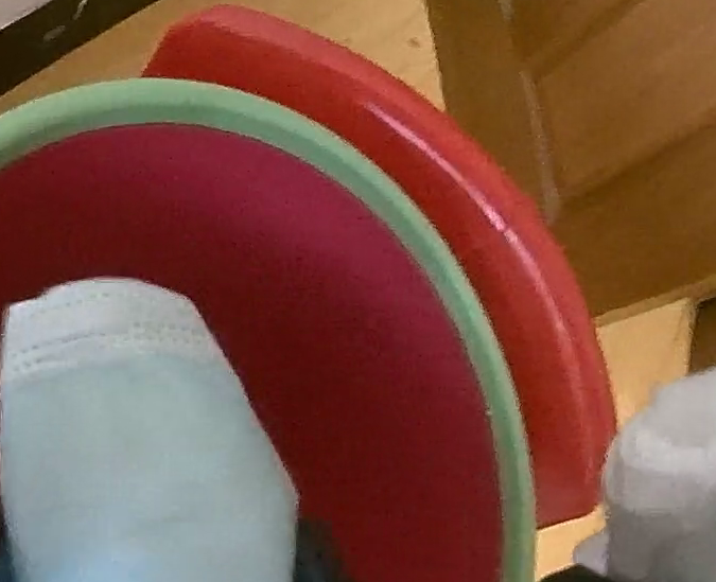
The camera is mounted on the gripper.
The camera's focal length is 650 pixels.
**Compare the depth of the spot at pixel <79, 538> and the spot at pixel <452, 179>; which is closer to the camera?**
The spot at pixel <79, 538>

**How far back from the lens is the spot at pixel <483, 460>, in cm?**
23.1 centimetres

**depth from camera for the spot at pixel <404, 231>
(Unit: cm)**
23.1 centimetres

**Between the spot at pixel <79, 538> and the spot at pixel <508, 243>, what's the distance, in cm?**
20.2 centimetres

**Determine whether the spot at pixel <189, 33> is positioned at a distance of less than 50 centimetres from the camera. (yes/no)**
Yes

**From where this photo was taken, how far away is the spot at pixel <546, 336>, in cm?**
26.1 centimetres

